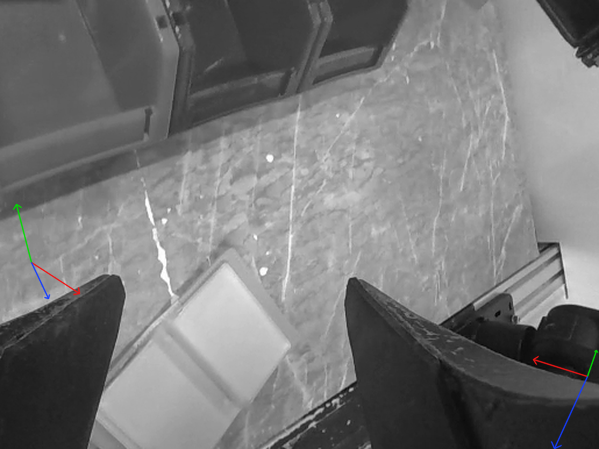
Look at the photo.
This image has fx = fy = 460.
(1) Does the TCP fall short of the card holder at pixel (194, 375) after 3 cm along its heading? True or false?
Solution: True.
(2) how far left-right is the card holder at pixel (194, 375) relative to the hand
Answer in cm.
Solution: left: 4.2
